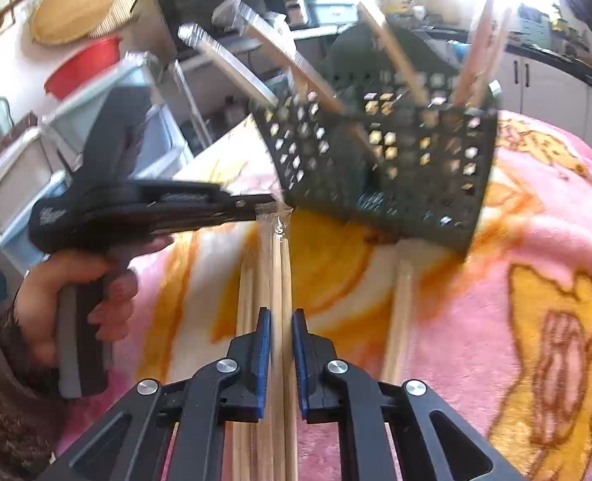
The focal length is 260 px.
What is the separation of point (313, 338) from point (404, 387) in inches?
1.64

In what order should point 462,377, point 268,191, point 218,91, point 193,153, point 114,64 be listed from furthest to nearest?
point 218,91, point 193,153, point 114,64, point 268,191, point 462,377

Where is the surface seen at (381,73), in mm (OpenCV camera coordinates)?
(72, -139, 171)

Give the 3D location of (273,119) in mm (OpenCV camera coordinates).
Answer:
(-16, -95, 184)

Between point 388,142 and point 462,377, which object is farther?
point 388,142

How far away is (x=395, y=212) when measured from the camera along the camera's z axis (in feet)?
0.601

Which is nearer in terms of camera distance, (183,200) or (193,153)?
(183,200)

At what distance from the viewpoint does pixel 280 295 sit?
0.119 m

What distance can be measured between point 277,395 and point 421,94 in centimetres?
20.9

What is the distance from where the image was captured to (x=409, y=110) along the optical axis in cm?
12.2

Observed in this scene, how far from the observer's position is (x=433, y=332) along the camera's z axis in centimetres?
13.3

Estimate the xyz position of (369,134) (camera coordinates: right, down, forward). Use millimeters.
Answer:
(48, -69, 153)

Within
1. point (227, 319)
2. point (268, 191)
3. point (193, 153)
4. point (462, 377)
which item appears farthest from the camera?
point (193, 153)

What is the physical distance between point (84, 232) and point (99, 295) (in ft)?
0.147

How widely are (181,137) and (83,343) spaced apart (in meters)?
0.798

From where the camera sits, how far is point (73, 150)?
495mm

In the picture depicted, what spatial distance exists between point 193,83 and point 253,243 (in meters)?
1.075

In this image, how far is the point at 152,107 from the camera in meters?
0.601

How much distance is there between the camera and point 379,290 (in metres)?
0.165

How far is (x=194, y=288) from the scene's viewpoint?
211 mm

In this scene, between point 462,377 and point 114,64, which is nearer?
point 462,377

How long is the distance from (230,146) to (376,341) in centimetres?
42.3

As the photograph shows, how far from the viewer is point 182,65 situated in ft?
1.852
